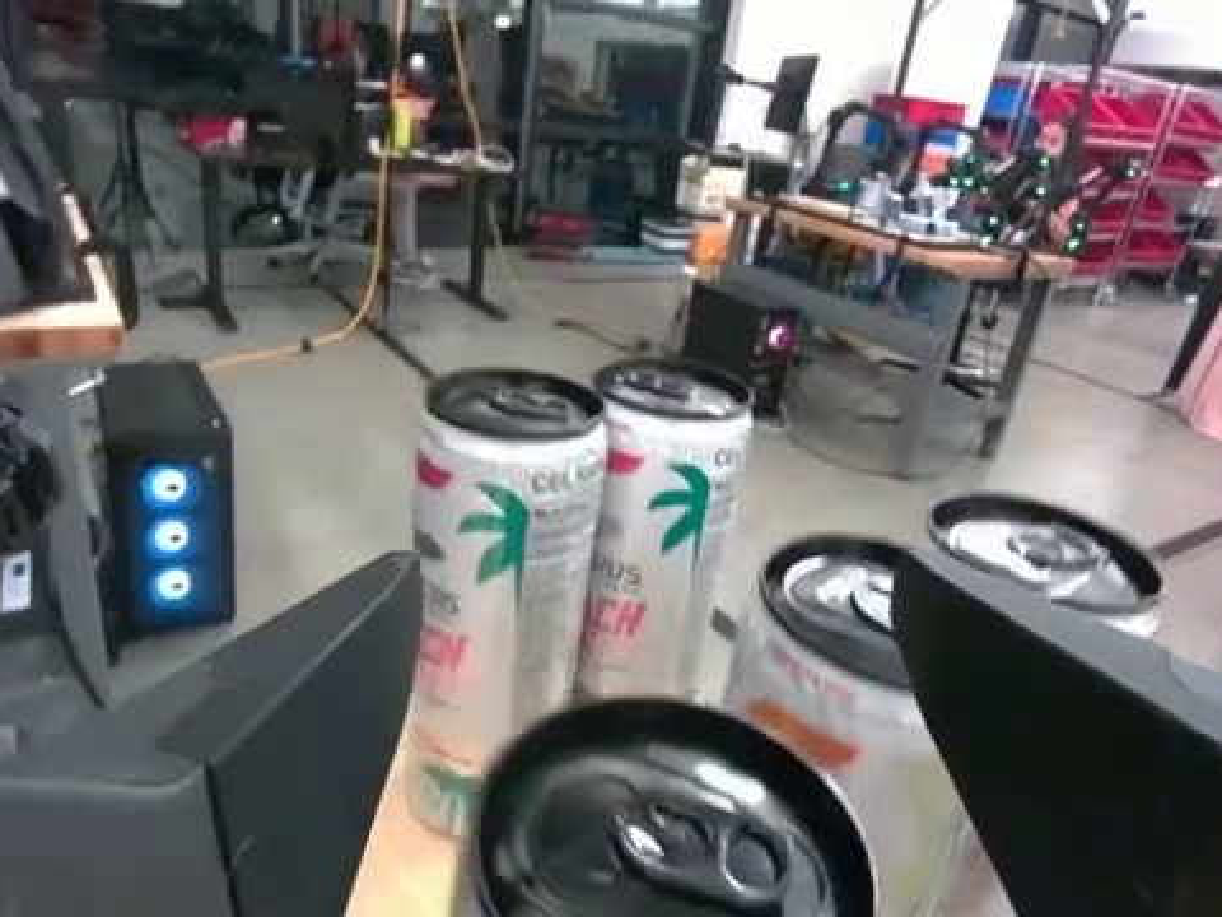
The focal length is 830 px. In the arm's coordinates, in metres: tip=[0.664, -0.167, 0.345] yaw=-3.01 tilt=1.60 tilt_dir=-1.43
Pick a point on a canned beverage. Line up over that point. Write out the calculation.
Canned beverage: at (658, 816)
Spot straight below the gripper: (648, 787)
Offset right in the image ~ 0.001 m
Offset up in the image ~ -0.005 m
Image right, in the arm's axes = (cos(yaw), sin(yaw)) = (cos(-3.01), sin(-3.01)) = (-0.991, -0.131)
Image up, in the arm's axes = (-sin(yaw), cos(yaw)) = (0.131, -0.991)
Move = offset right * image right + offset up * image up = 0.001 * (-0.991, -0.131) + (-0.005) * (0.131, -0.991) = (-0.002, 0.005) m
Target = tip + move = (0.664, -0.167) + (-0.002, 0.005) = (0.662, -0.162) m
Length of the move = sqrt((-0.002)**2 + 0.005**2) = 0.005 m
Lined up before the move (within 0.02 m)? 0.005 < 0.02, so yes
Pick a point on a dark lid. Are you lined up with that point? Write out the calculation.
Dark lid: at (497, 403)
Spot straight below the gripper: (648, 787)
Offset right in the image ~ -0.039 m
Offset up in the image ~ 0.133 m
Image right, in the arm's axes = (cos(yaw), sin(yaw)) = (cos(-3.01), sin(-3.01)) = (-0.991, -0.131)
Image up, in the arm's axes = (-sin(yaw), cos(yaw)) = (0.131, -0.991)
Move = offset right * image right + offset up * image up = -0.039 * (-0.991, -0.131) + 0.133 * (0.131, -0.991) = (0.056, -0.127) m
Target = tip + move = (0.664, -0.167) + (0.056, -0.127) = (0.720, -0.294) m
Length of the move = sqrt(0.056**2 + (-0.127)**2) = 0.139 m
Lined up (within 0.02 m)? 0.139 >= 0.02, so no
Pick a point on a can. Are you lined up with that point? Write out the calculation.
Can: at (673, 403)
Spot straight below the gripper: (648, 787)
Offset right in the image ~ 0.014 m
Offset up in the image ~ 0.154 m
Image right, in the arm's axes = (cos(yaw), sin(yaw)) = (cos(-3.01), sin(-3.01)) = (-0.991, -0.131)
Image up, in the arm's axes = (-sin(yaw), cos(yaw)) = (0.131, -0.991)
Move = offset right * image right + offset up * image up = 0.014 * (-0.991, -0.131) + 0.154 * (0.131, -0.991) = (0.006, -0.154) m
Target = tip + move = (0.664, -0.167) + (0.006, -0.154) = (0.670, -0.321) m
Length of the move = sqrt(0.006**2 + (-0.154)**2) = 0.154 m
Lined up (within 0.02 m)? 0.154 >= 0.02, so no
